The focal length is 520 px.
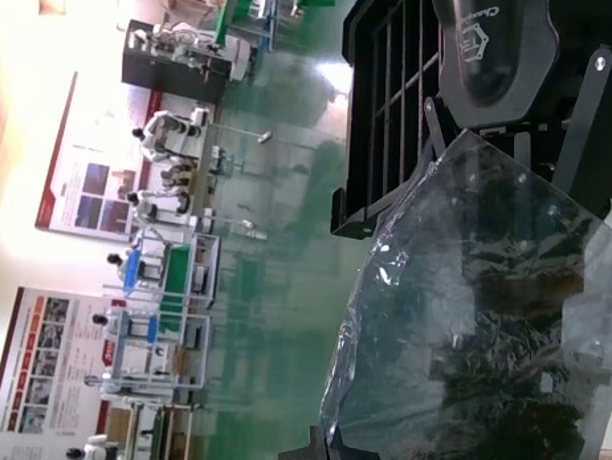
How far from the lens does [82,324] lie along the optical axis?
7045 millimetres

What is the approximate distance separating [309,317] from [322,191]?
879 mm

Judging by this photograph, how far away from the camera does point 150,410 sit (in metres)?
6.253

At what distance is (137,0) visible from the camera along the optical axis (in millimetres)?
8187

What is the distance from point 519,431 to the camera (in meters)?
0.188

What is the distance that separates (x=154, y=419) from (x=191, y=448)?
2.071 ft

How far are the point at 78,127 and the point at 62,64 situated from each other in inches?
42.32

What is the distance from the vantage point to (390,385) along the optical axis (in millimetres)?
182

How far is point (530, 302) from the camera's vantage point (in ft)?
0.649

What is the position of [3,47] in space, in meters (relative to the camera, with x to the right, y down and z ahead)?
(-4.131, -2.492, 7.136)

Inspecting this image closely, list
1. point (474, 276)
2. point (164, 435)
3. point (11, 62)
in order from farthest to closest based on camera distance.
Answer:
point (11, 62) → point (164, 435) → point (474, 276)

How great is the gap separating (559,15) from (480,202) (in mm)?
85

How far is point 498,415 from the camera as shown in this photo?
0.187m

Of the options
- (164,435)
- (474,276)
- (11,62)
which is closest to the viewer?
(474,276)

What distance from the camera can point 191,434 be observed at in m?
6.050

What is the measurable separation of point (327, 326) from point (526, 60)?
2.941m

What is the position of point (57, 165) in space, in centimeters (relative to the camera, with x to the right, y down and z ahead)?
(-368.3, -95.9, 771.5)

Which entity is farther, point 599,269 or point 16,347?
point 16,347

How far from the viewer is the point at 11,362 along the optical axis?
6.642 metres

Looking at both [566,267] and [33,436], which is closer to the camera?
[566,267]

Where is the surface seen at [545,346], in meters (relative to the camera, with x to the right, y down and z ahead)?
(0.092, 0.045, 0.197)

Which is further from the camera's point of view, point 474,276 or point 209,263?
point 209,263

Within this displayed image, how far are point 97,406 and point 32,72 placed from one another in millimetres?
5066
